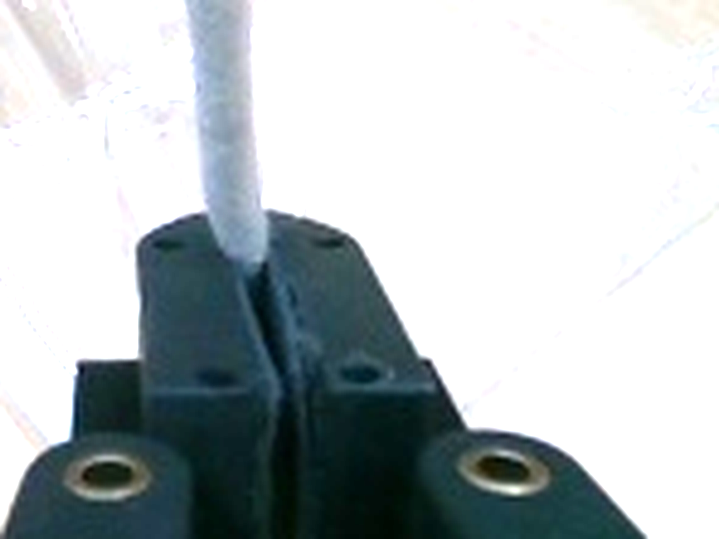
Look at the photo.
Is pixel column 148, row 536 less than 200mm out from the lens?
Yes.
